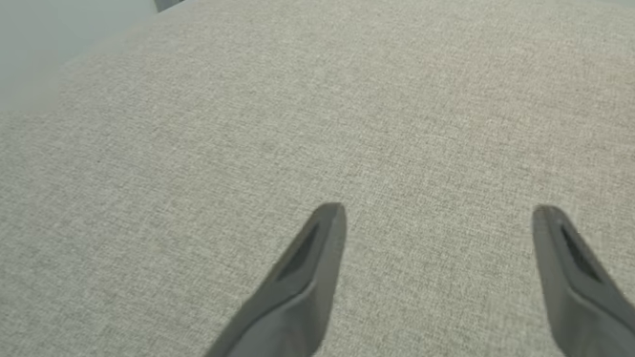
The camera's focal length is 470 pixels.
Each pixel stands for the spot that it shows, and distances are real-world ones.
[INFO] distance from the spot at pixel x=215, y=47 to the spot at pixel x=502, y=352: 10.9 in
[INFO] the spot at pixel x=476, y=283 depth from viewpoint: 7.1 in
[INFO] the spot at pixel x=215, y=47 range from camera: 13.6 in
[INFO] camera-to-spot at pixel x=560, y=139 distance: 9.1 in
